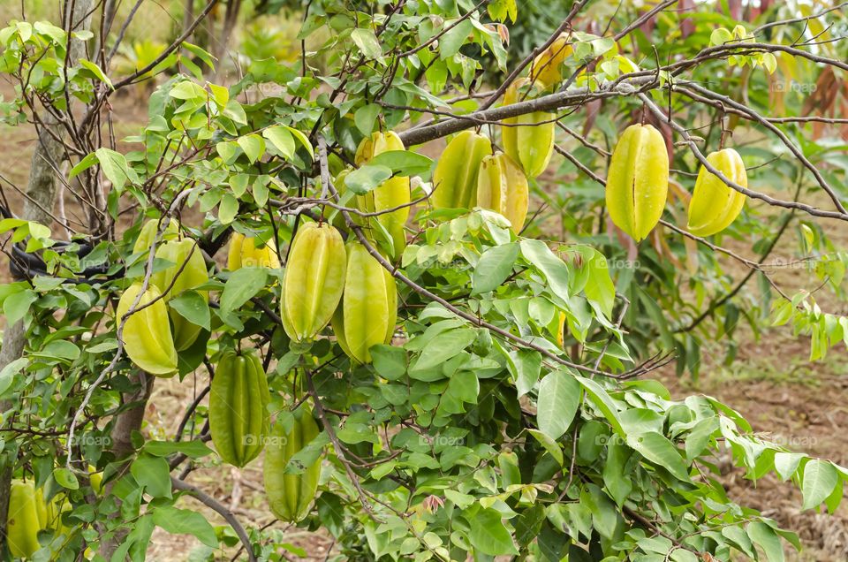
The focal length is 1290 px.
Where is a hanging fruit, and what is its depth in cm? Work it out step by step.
Location: (386, 190)
Edges: (374, 132), (398, 256)
Size in the image = sqrt((398 - 374)^2 + (256 - 132)^2) = 126 px
True size: about 11.7 cm
Distance = focal length * true size / size in the image = 1290 * 11.7 / 126 = 119.8 cm
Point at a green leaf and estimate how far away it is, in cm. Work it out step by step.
Location: (557, 403)
Edges: (551, 438), (563, 371)
Size in the image = sqrt((563 - 551)^2 + (438 - 371)^2) = 68 px
True size: about 5.6 cm
Distance = focal length * true size / size in the image = 1290 * 5.6 / 68 = 106.2 cm
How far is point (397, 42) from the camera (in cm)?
127.9
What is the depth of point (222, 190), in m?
1.169
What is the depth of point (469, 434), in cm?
119.0
